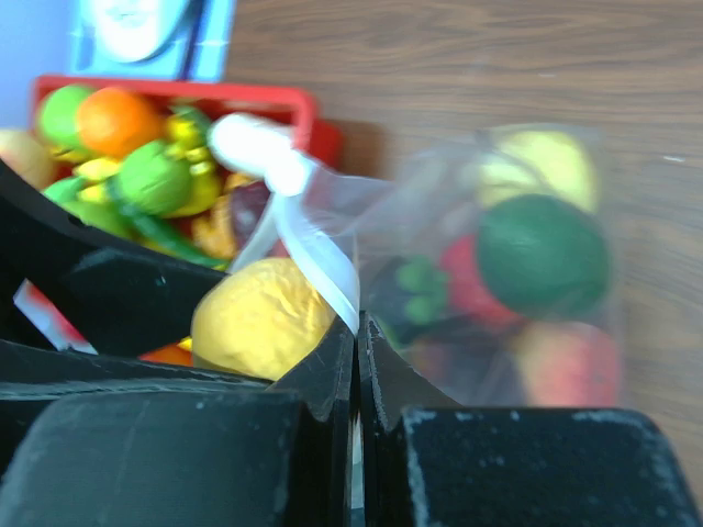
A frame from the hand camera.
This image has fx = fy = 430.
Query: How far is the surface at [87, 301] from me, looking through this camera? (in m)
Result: The depth is 0.17 meters.
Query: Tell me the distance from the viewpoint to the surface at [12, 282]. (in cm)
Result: The camera is 15 centimeters from the surface at [12, 282].
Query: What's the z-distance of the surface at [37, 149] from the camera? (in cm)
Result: About 50 centimeters from the camera.
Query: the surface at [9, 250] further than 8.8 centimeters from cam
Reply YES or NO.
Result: YES
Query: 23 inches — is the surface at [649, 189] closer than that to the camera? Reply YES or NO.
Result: YES
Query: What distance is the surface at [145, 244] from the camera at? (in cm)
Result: 47 centimeters.
